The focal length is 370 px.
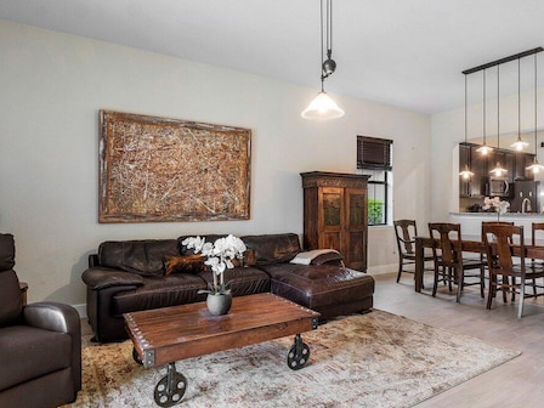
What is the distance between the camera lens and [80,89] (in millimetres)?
4197

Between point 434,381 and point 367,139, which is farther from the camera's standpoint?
point 367,139

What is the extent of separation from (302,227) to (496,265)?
262cm

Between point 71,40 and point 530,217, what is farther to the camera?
point 530,217

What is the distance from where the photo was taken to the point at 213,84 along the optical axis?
499 centimetres

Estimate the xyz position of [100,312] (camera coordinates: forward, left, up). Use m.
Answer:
(3.27, 1.48, -0.94)

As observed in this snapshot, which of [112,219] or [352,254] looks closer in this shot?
[112,219]

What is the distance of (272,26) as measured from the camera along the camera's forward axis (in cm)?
387

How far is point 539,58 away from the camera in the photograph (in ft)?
14.6

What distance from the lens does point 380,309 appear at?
14.1ft

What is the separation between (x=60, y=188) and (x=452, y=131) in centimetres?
639

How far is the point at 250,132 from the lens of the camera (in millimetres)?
5225

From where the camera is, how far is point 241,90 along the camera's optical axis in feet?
17.1

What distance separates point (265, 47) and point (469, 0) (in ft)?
7.03

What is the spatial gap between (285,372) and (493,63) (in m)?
4.51

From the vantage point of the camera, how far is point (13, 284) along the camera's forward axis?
2.60m

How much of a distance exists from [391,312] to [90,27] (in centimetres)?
446

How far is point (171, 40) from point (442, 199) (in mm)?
5501

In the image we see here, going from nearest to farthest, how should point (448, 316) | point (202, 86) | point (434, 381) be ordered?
point (434, 381)
point (448, 316)
point (202, 86)

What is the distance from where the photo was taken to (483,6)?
133 inches

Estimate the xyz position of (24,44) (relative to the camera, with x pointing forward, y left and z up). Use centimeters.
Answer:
(394, 250, 162)

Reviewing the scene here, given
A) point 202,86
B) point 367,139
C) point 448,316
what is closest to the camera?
point 448,316

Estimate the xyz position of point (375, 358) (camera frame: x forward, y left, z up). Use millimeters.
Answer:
(2890, -828, -1231)
